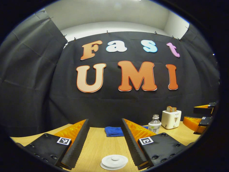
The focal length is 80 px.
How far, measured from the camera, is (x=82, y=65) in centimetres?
78.9

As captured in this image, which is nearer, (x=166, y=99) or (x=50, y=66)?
(x=166, y=99)

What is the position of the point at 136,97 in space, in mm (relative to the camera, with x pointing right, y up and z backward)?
(198, -110, -668)

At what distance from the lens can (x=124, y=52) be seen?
76.6cm

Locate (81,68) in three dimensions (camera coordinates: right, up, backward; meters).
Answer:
(-0.356, 0.219, -0.764)

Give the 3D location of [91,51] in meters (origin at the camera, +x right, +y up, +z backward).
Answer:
(-0.268, 0.472, -0.826)

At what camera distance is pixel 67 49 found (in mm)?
862

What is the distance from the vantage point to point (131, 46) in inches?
30.59

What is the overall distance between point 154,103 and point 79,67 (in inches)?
34.02

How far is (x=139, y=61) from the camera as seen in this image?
725 mm

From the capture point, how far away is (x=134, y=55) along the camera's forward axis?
2.435 ft

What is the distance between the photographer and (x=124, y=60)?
0.737 metres

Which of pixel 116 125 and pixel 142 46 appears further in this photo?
pixel 142 46

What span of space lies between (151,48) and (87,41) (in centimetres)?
84.5

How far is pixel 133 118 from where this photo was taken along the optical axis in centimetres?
64.6

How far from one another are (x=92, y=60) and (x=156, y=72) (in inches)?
27.18

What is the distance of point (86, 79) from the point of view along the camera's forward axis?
0.731m

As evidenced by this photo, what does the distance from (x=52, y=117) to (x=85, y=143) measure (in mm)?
609

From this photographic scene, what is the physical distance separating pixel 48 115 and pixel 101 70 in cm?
85.1

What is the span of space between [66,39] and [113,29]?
2.811ft
